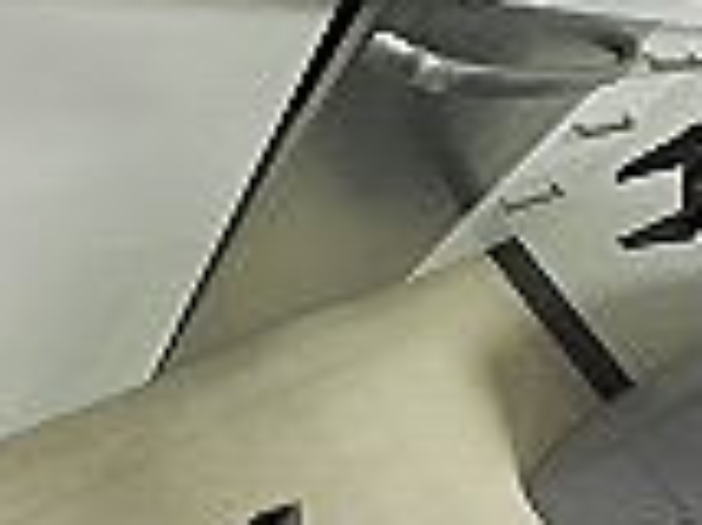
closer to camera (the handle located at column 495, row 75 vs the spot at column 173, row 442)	the handle located at column 495, row 75
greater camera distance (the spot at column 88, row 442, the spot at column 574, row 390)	the spot at column 574, row 390
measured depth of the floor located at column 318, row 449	115.7 cm
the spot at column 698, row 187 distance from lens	59.7 cm
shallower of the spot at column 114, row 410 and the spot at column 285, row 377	the spot at column 114, row 410
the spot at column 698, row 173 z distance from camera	58.6 cm
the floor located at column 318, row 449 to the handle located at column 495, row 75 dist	82.5 cm
